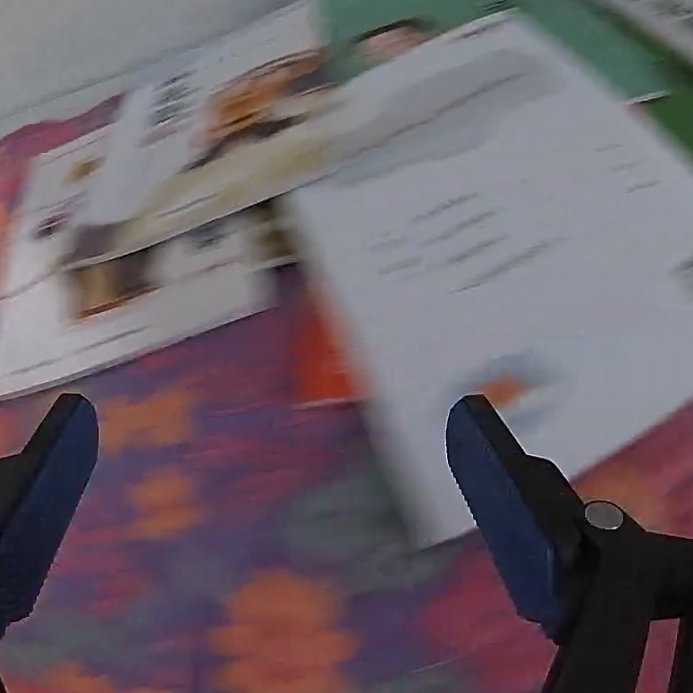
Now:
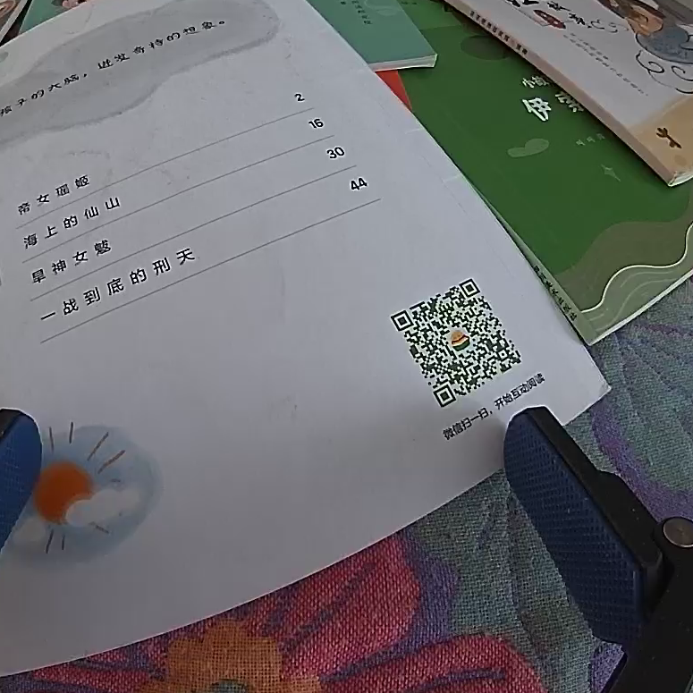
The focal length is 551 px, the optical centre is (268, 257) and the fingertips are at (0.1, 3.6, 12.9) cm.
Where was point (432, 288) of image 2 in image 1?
out of view
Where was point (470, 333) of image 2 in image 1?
out of view
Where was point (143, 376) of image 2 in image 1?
[547, 314]
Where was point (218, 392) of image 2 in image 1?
[594, 318]
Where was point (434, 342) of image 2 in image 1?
out of view
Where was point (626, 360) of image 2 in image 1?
out of view
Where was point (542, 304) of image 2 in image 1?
out of view
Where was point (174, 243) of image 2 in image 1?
[542, 232]
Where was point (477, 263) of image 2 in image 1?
out of view
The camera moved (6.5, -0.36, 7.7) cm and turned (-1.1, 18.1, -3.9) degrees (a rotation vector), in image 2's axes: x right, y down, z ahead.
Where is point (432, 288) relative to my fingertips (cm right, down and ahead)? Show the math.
In image 1: out of view, so can't triangulate
Depth ≈ 12.8 cm
Right of the camera = (x − centre x) × depth ÷ focal length = (432 − 268) × 12.8 ÷ 551 = 3.8 cm
Down from the camera = (y − centre y) × depth ÷ focal length = (288 − 257) × 12.8 ÷ 551 = 0.7 cm
From the fingertips = (right, down, depth) − fingertips = (3.8, 0.7, 12.8) − (0.1, 3.6, 12.9) = (3.7, -2.9, -0.1) cm
Between the fingers? no
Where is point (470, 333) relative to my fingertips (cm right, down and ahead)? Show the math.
In image 1: out of view, so can't triangulate
Depth ≈ 12.2 cm
Right of the camera ≈ 4.7 cm
Down from the camera ≈ 1.8 cm
From the fingertips = (right, down, depth) − fingertips = (4.7, 1.8, 12.2) − (0.1, 3.6, 12.9) = (4.6, -1.8, -0.7) cm
Between the fingers? no
